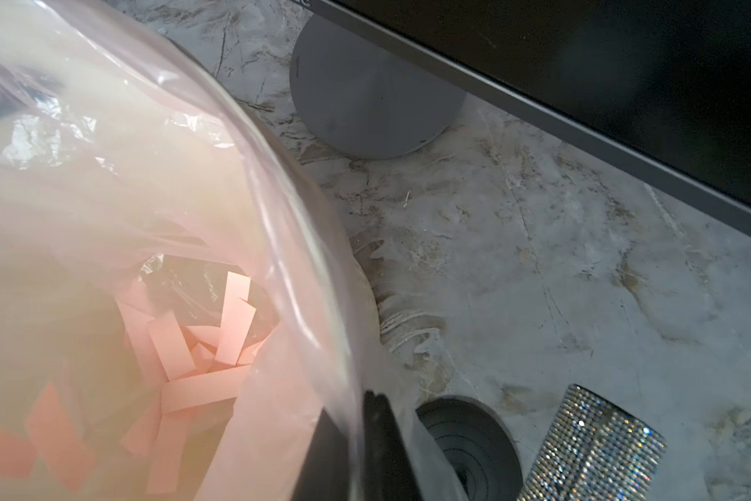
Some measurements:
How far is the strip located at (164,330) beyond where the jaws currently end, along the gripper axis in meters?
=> Around 0.164m
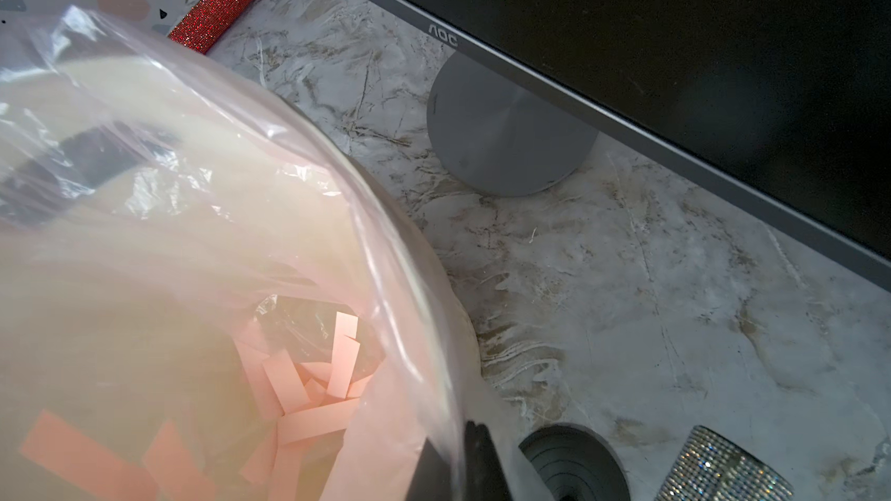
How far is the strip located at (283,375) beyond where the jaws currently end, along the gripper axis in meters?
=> Around 0.151m
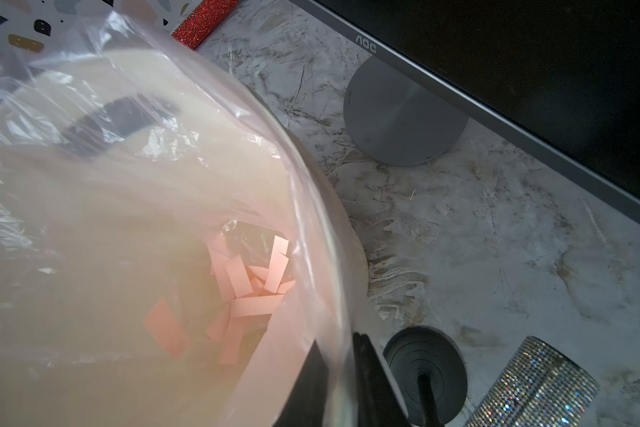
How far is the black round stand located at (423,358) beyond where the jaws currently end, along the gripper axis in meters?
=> Around 0.151m
